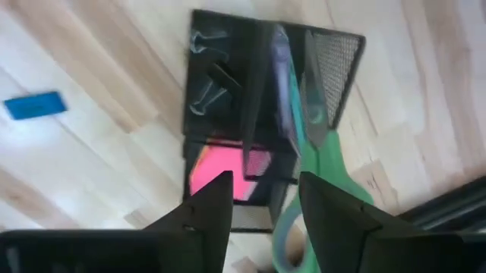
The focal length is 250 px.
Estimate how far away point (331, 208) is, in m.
0.076
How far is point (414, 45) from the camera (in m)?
0.238
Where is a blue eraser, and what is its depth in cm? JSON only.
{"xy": [42, 105], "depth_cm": 23.4}
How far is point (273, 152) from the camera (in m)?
0.266
